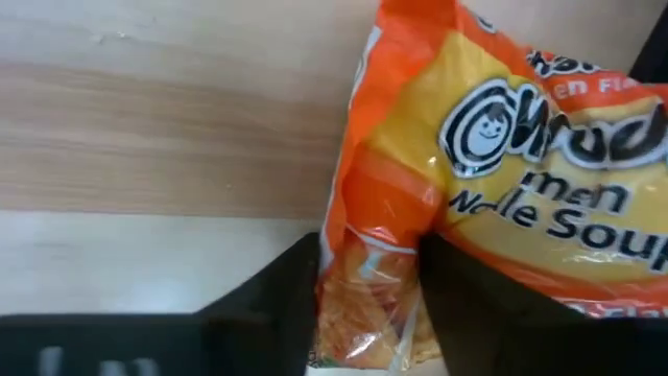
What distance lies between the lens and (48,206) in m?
0.077

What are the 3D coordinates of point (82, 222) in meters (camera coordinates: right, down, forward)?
(-0.063, 0.008, 0.081)

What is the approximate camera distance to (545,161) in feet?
0.313

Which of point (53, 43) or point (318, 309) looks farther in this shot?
point (318, 309)

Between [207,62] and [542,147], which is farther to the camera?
[542,147]

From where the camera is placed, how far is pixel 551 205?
0.311 feet

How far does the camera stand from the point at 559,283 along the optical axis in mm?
95

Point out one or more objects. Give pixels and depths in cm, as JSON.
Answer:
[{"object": "orange Maruchan packet", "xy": [522, 157], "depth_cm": 9.5}]

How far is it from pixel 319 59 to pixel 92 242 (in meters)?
0.073

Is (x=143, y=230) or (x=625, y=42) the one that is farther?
(x=625, y=42)

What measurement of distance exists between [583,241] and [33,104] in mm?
138

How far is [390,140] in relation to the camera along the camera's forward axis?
0.086 metres

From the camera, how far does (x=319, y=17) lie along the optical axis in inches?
2.97

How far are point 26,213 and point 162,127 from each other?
37 millimetres

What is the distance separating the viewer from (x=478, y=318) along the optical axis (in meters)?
0.066

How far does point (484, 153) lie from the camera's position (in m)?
0.091

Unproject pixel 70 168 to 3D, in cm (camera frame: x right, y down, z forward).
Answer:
(-6.1, -0.5, 7.5)
